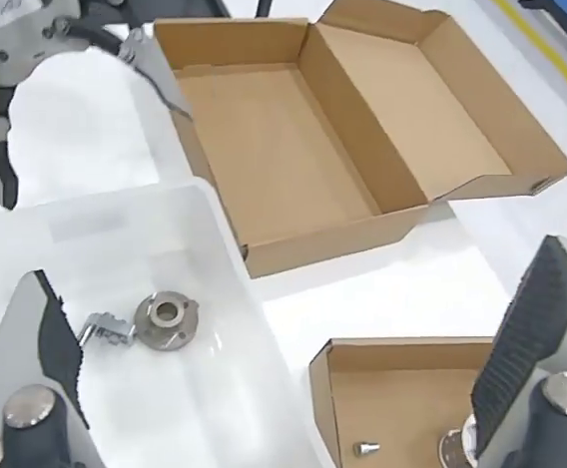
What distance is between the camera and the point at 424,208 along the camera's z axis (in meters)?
0.495

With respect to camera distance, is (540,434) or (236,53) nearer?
(540,434)

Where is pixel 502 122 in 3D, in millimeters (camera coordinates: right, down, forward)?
(299, -148, 641)

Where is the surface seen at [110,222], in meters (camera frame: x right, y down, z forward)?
(-0.149, -0.006, 0.410)

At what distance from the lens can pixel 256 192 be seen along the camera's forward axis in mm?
533

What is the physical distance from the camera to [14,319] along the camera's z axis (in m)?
0.099

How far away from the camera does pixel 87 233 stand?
0.408 meters

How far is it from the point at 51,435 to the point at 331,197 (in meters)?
0.491

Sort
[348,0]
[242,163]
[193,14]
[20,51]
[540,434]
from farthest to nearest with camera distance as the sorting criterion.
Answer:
1. [193,14]
2. [348,0]
3. [242,163]
4. [20,51]
5. [540,434]

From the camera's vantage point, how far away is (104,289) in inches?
17.06

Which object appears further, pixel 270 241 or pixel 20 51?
pixel 270 241

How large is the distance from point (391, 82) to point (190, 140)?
0.299m

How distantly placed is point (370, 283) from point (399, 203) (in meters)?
0.104

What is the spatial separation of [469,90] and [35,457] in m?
0.711

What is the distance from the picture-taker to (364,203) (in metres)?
0.562

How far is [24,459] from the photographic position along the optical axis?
74mm

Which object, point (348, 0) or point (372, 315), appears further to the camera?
point (348, 0)

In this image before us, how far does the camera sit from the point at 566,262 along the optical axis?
0.289 feet

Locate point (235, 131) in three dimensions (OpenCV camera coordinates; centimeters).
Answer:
(-6.2, -11.5, 56.9)

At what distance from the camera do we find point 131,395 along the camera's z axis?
15.61 inches

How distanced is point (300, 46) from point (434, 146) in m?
0.231

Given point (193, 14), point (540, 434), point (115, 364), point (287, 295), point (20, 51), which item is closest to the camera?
point (540, 434)

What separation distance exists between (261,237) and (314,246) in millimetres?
65
